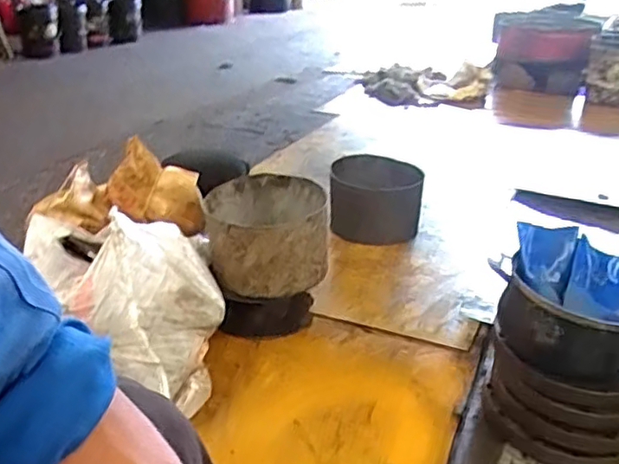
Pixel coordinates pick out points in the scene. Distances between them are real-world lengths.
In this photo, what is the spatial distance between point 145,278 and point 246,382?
0.961ft

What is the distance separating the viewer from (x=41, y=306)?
0.346 meters

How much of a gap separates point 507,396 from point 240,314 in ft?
2.103

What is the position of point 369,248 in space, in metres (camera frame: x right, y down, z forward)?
(0.168, 0.045, 1.767)

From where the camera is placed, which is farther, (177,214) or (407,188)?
(407,188)

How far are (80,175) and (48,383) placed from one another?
3.598ft

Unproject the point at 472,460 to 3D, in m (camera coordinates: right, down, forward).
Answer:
(0.269, 0.379, 1.045)

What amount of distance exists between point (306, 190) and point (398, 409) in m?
0.570

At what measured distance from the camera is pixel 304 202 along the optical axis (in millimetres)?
1544

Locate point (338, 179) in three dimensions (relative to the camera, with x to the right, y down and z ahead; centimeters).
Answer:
(8.3, -14.9, 177.2)

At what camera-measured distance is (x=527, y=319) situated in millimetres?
995

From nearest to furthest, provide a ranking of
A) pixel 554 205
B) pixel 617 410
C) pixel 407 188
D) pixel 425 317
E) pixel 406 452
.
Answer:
pixel 617 410 < pixel 406 452 < pixel 425 317 < pixel 407 188 < pixel 554 205

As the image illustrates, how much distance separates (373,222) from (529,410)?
2.775 feet

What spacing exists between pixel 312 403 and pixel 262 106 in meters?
1.875

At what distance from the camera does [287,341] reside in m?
1.369

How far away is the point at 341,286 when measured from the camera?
1.621 m

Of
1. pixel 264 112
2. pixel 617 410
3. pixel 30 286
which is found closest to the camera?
pixel 30 286

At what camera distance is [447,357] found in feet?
4.401

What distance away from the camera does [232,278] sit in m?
1.339

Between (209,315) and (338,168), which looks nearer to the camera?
(209,315)

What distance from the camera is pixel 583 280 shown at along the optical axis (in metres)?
1.061

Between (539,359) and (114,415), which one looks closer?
(114,415)

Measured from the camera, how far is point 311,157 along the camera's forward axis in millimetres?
2407
